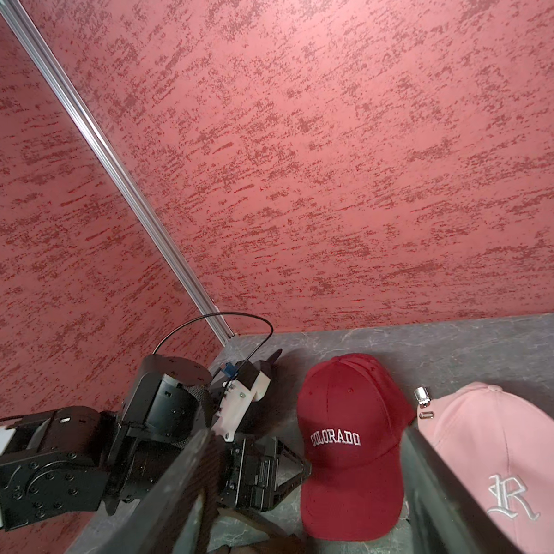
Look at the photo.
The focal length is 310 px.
If the pink cap seen at (523, 468) must leave the photo by the nearest side, which way does it travel, left or right?

right

If columns are counted from the image's left edge, is the pink cap seen at (523, 468)'s column number minus the red COLORADO cap seen at (354, 410)'s negative or positive?

positive

